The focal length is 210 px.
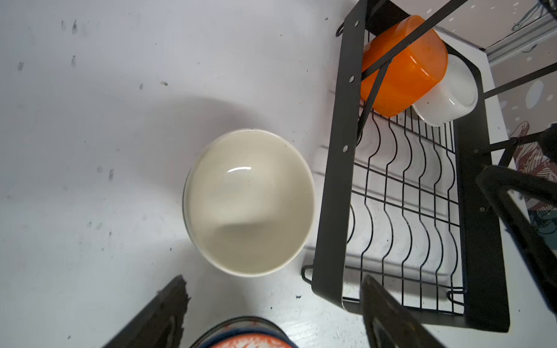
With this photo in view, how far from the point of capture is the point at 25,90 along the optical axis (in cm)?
18.3

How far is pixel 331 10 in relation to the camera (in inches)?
14.46

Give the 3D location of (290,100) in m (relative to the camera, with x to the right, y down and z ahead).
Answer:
(0.017, -0.100, 0.298)

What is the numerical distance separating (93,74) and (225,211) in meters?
0.192

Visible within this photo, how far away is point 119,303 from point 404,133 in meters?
0.441

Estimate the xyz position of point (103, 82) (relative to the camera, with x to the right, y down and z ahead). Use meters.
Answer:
(-0.184, -0.090, 0.209)

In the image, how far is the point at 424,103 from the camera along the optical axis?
348 millimetres

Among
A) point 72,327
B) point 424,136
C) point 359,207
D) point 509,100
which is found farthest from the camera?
point 509,100

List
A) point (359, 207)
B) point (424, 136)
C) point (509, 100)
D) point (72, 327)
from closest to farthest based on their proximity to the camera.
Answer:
point (72, 327) < point (359, 207) < point (424, 136) < point (509, 100)

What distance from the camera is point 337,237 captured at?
218 mm

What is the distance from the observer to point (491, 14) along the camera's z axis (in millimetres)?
515

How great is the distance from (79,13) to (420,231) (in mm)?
526

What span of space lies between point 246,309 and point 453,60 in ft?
1.521

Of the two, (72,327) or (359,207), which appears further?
(359,207)

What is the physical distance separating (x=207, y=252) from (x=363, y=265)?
23.1 cm

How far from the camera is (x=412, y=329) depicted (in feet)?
0.213

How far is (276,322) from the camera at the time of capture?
238 mm

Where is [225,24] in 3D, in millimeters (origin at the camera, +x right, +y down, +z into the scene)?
(-74, -193, 278)

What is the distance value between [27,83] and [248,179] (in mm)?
224

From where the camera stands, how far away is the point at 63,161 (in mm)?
186

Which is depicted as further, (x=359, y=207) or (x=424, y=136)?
(x=424, y=136)

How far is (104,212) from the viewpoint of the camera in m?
0.192

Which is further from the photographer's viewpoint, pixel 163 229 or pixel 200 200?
pixel 163 229
